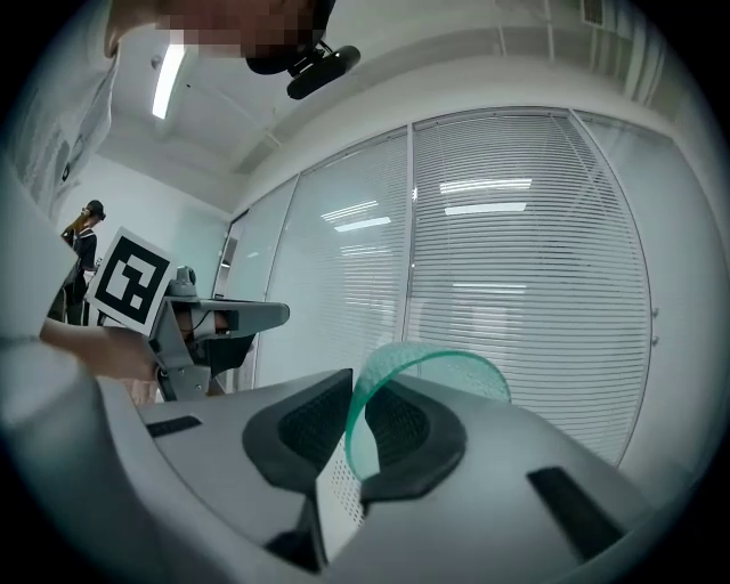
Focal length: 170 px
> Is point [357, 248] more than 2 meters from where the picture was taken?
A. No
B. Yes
A
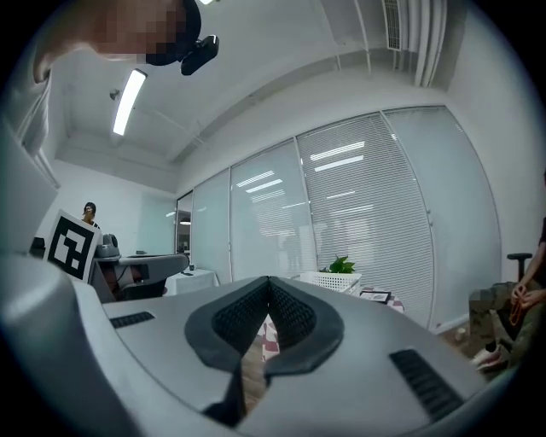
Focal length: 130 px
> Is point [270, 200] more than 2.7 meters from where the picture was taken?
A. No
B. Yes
A
